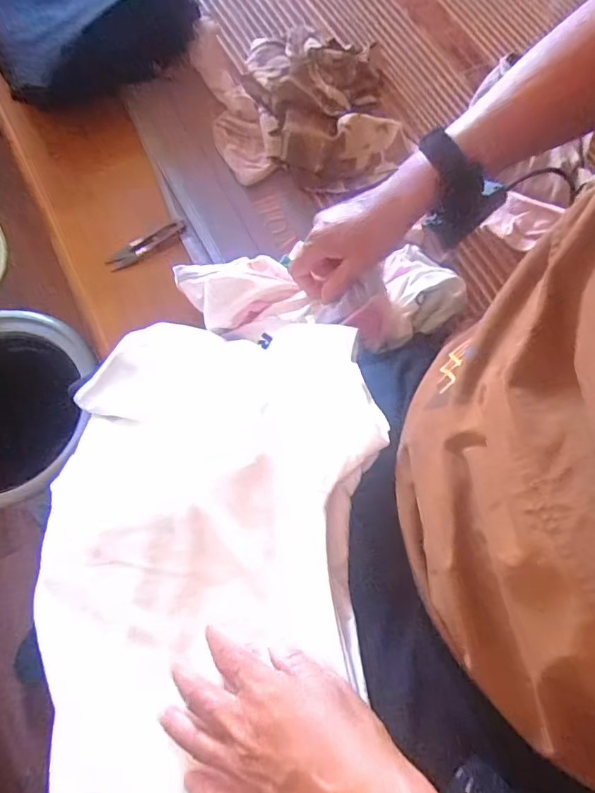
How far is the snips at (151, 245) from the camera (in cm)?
58.8
